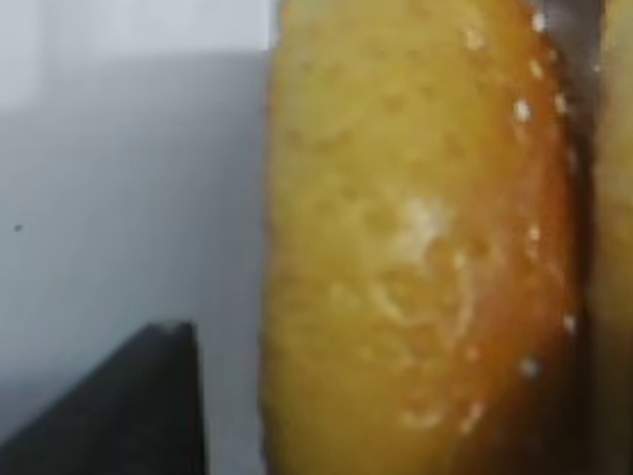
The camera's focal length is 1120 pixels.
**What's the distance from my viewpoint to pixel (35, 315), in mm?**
181

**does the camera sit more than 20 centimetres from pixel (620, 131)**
no

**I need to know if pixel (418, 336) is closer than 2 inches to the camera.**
no

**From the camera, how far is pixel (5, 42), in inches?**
7

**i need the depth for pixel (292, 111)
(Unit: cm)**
11

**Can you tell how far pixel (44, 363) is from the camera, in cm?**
18

